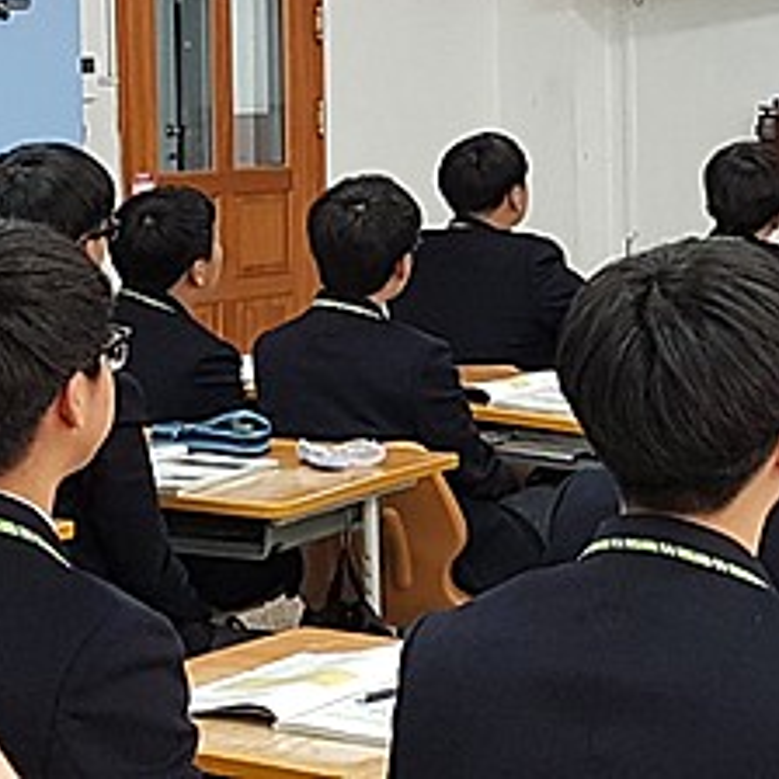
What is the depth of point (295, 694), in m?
2.838
